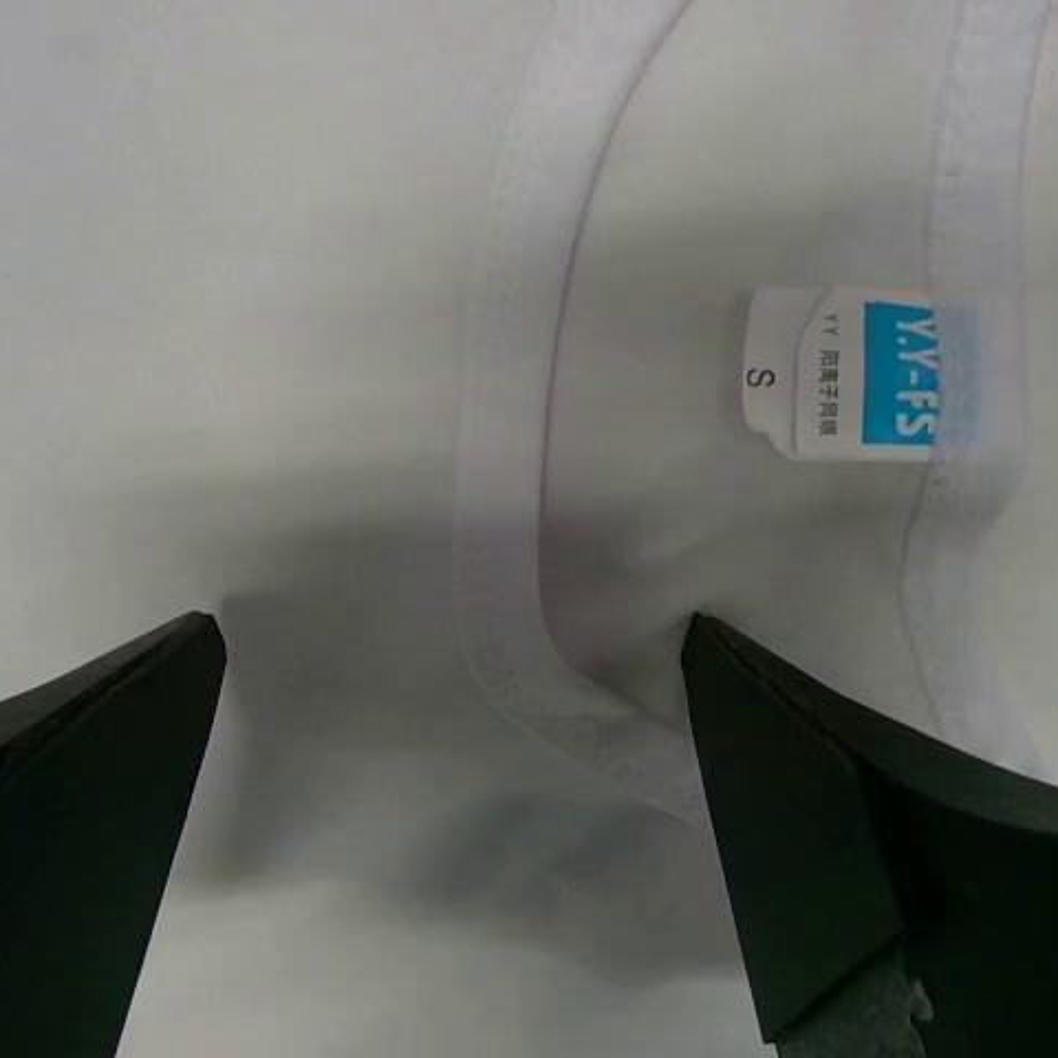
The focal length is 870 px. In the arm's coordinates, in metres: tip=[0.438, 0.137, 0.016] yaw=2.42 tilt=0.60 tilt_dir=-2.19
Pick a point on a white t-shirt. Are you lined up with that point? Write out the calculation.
White t-shirt: pixel (142, 270)
Spot straight below the gripper: (453, 629)
Offset right in the picture ≈ -0.049 m
Offset up in the picture ≈ 0.061 m
Picture right, in the arm's axes = (cos(yaw), sin(yaw)) = (cos(2.42), sin(2.42)) = (-0.751, 0.661)
Picture up, in the arm's axes = (-sin(yaw), cos(yaw)) = (-0.661, -0.751)
Move = offset right × picture right + offset up × picture up = -0.049 × (-0.751, 0.661) + 0.061 × (-0.661, -0.751) = (-0.004, -0.078) m
New position = tip + move = (0.438, 0.137) + (-0.004, -0.078) = (0.434, 0.059) m
Distance to move = √((-0.004)² + (-0.078)²) = 0.078 m
Lined up (within 0.02 m)? 0.078 ≥ 0.02, so no
